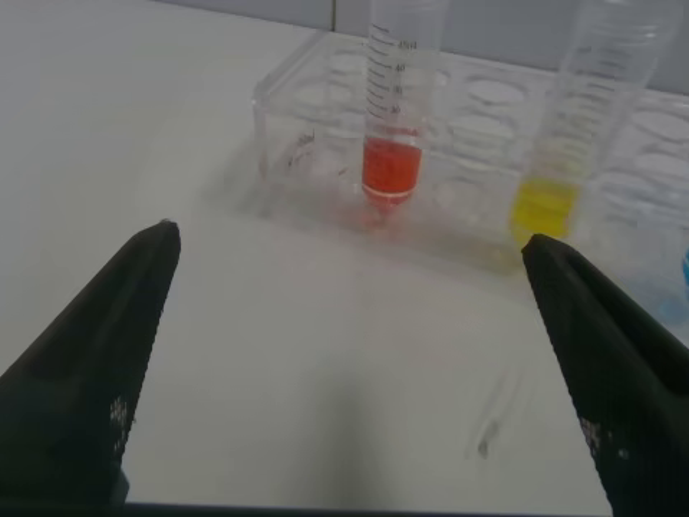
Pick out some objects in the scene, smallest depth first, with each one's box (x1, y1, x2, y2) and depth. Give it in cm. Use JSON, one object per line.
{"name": "tube with yellow liquid", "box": [511, 0, 682, 247], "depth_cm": 15.8}
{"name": "tube with red liquid", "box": [362, 0, 449, 208], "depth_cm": 18.3}

